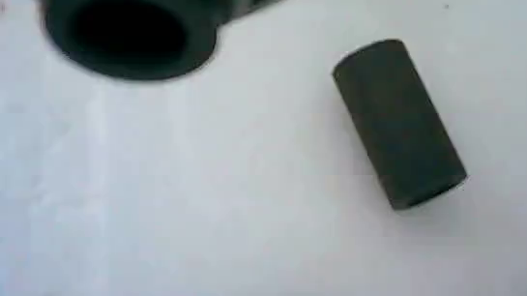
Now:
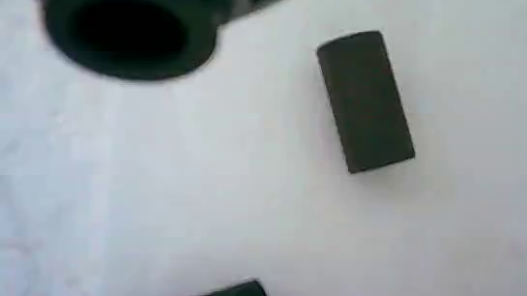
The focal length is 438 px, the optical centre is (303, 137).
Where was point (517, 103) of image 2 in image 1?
out of view
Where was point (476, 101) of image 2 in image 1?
[506, 36]
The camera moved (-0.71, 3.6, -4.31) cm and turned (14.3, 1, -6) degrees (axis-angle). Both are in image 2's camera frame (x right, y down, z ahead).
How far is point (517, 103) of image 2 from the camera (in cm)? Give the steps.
Match in image 1: out of view, so can't triangulate
Depth by eye ≈ 25.1 cm
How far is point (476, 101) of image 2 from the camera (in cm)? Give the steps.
Match in image 1: (506, 36)
Lens distortion: small
Corrected for the turn = (506, 36) rotated by (-14.3, -1, 6) degrees = (496, 168)
Parallax in y = 168 − 101 = 67 px
Pixels from centre = 168 − 137 = 31 px
Depth = (focal length × move down − pixels from centre × move ahead) ÷ parallax = (438 × 3.6 − 31 × (-4.31)) ÷ 67 = (1576.8 − (-133.61)) ÷ 67 = 1710.41 ÷ 67 = 25.5 cm
